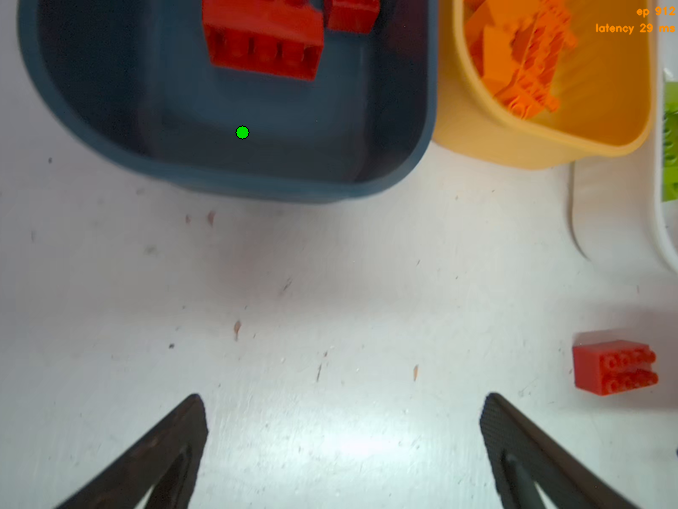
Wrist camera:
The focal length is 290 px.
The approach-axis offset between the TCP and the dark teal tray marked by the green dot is 0.129 metres.
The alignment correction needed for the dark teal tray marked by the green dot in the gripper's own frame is 0.060 metres left and 0.069 metres up.
